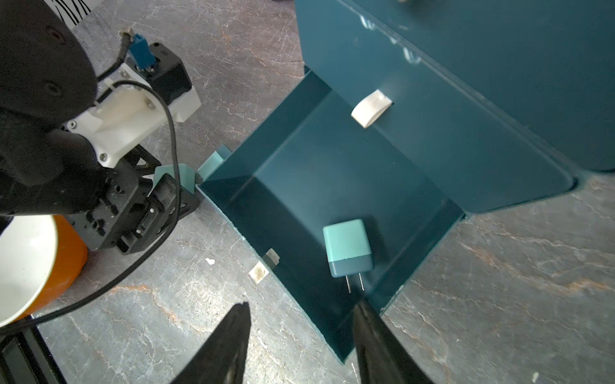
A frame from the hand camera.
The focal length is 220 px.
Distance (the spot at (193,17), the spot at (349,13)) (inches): 13.8
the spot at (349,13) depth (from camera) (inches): 4.8
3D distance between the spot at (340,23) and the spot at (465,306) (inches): 9.9
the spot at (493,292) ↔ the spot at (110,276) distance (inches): 16.4
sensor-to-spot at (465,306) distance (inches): 8.1
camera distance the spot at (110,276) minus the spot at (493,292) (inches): 2.1
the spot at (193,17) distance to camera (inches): 13.9
